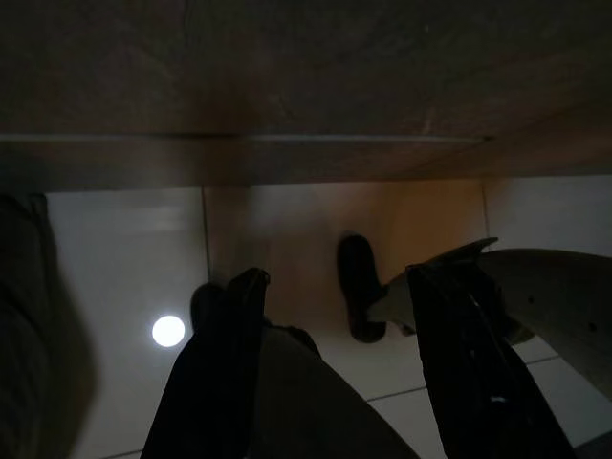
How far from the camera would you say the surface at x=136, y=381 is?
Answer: Depth: 57.7 cm.
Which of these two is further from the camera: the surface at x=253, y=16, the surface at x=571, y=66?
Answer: Farther: the surface at x=571, y=66
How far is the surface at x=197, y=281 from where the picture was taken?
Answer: Roughly 61.4 cm from the viewpoint.
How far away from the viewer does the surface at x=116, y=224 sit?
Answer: The camera is 58.5 cm from the surface at x=116, y=224.
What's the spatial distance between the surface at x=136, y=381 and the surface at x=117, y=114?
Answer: Just about 46.0 cm.
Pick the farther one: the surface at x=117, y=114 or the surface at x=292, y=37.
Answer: the surface at x=117, y=114
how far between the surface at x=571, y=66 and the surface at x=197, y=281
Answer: It's about 53.9 cm.
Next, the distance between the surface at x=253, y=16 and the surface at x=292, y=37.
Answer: Approximately 2.5 cm.
